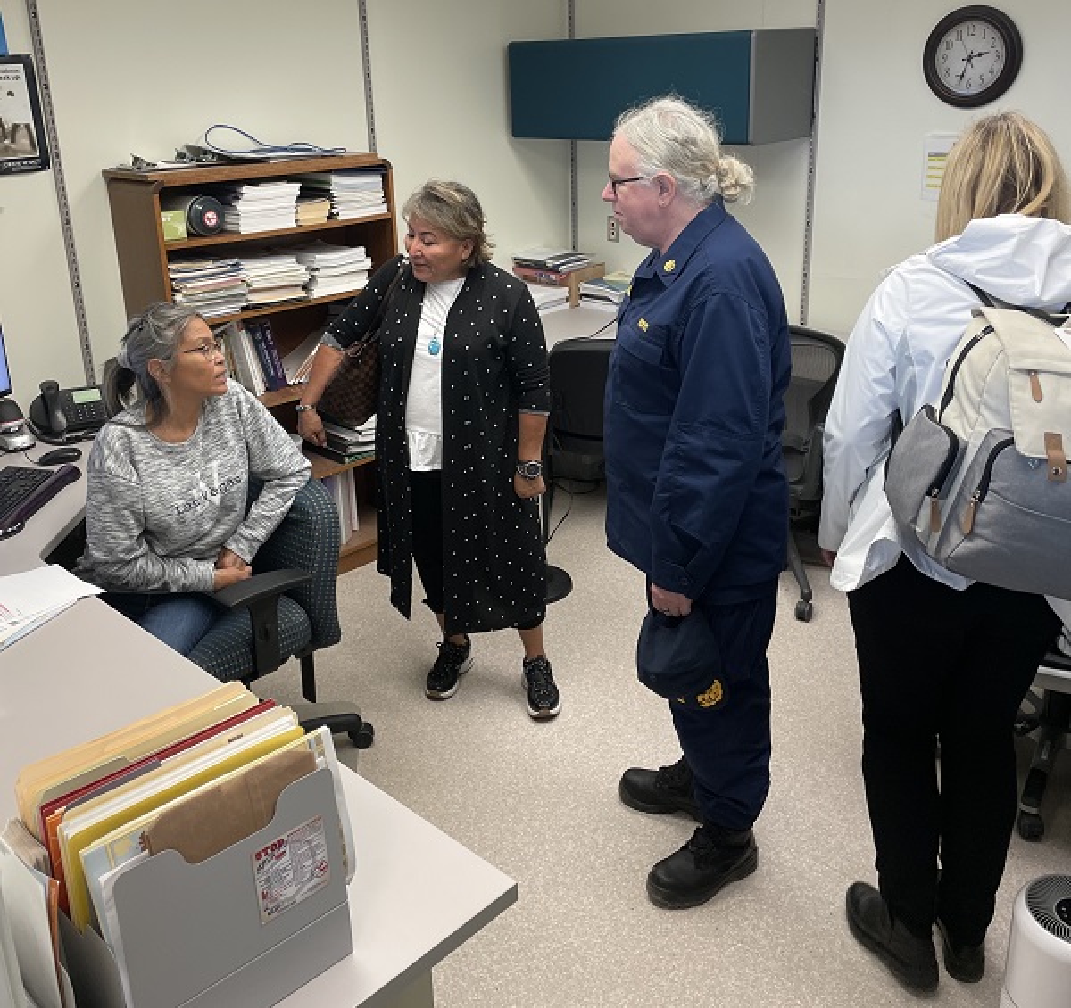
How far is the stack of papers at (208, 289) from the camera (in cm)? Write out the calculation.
Opposite edges: (170, 288), (247, 288)
True size ≈ 22.9 cm
Size in the image = 247 − 170 = 77 px
Focal length ≈ 1100 px
Distance = focal length × true size / size in the image = 1100 × 22.9 / 77 = 327.1 cm
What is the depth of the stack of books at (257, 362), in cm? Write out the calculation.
Opposite edges: (238, 321), (261, 395)
True size ≈ 24.8 cm
Size in the image = √((261 − 238)² + (395 − 321)²) = 77 px
Distance = focal length × true size / size in the image = 1100 × 24.8 / 77 = 354.3 cm
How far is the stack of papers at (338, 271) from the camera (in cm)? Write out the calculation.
Opposite edges: (298, 262), (371, 262)
True size ≈ 24.0 cm
Size in the image = 371 − 298 = 73 px
Distance = focal length × true size / size in the image = 1100 × 24.0 / 73 = 361.6 cm
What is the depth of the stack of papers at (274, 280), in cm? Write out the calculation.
Opposite edges: (241, 274), (309, 274)
True size ≈ 21.2 cm
Size in the image = 309 − 241 = 68 px
Distance = focal length × true size / size in the image = 1100 × 21.2 / 68 = 342.9 cm
